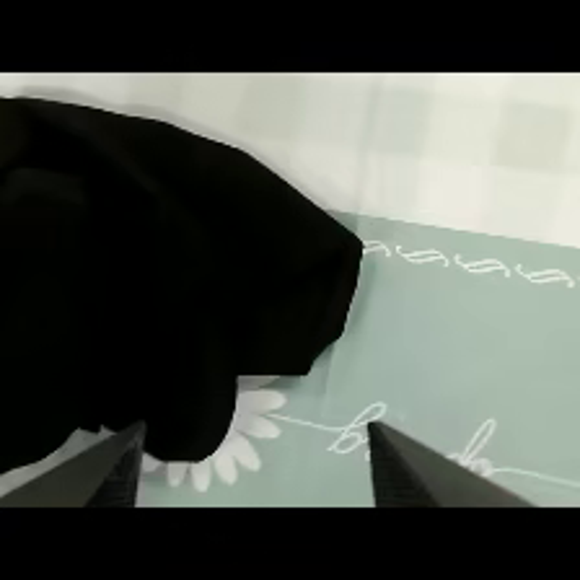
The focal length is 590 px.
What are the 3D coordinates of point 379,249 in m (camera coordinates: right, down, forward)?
(0.081, -0.046, 0.376)

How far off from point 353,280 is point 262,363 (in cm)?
8.0

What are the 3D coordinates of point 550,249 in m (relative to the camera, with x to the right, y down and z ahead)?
(0.178, -0.043, 0.355)

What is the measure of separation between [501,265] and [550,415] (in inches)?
3.73

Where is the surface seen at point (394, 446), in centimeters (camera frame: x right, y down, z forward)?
(4.1, 3.6, 17.1)

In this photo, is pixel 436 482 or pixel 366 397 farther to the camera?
pixel 366 397

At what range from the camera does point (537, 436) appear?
359 mm

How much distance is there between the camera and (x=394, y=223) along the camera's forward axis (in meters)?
0.373

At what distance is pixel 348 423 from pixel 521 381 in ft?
0.353

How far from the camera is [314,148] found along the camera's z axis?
384 mm

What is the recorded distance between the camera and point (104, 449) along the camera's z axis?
0.551 ft

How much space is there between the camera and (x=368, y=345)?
0.378 m

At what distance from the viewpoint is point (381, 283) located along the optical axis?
0.375 metres

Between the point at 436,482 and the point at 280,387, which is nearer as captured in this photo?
the point at 436,482

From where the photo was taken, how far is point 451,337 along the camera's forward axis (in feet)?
1.206

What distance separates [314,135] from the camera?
384 mm

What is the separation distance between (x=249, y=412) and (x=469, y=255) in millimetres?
172

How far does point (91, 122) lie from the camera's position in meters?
0.388

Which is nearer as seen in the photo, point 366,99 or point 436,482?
point 436,482

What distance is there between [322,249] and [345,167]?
0.056m
